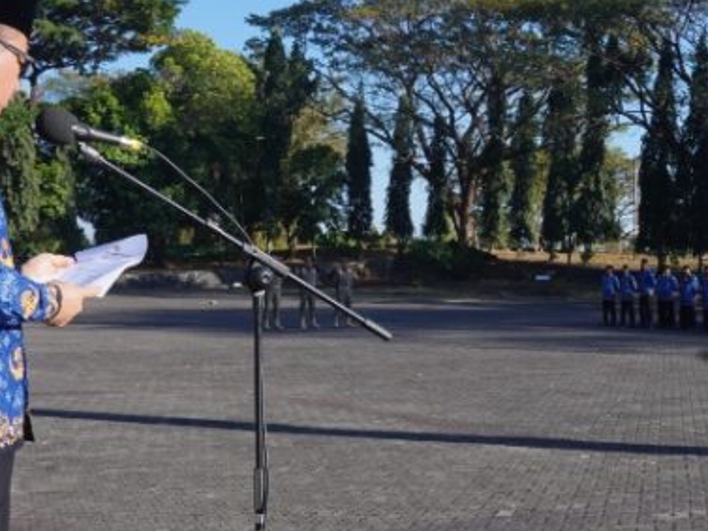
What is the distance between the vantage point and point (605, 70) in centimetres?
5307

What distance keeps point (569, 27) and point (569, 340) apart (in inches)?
1039

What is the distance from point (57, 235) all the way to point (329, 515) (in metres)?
53.0

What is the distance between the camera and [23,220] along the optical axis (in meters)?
55.4

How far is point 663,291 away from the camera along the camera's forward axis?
33.7 meters

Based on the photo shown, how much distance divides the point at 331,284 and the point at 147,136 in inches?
928

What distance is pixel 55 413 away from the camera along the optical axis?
15316mm

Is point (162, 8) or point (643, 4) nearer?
point (643, 4)

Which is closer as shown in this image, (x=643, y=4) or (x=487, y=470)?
(x=487, y=470)

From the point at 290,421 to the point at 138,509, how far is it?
4.99 meters

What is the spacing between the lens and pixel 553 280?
54.1m

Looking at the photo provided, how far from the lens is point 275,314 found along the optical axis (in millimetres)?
33075

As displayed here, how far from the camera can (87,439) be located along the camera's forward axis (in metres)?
13.1

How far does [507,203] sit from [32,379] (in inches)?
1780

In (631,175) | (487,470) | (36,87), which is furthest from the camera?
(631,175)

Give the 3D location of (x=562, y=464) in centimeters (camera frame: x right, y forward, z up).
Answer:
(183, 1122, -175)

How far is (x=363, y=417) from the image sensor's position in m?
14.7

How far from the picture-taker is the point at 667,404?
1584 cm

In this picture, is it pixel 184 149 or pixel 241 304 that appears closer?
pixel 241 304

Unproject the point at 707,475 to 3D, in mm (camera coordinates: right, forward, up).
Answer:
(2933, 10483, -1744)

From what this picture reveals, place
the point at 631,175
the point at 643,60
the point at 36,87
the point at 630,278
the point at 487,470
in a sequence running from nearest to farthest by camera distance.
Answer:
the point at 487,470, the point at 630,278, the point at 643,60, the point at 36,87, the point at 631,175

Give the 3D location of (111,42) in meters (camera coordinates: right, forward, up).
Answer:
(-10.70, 60.02, 9.92)

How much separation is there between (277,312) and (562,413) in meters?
18.7
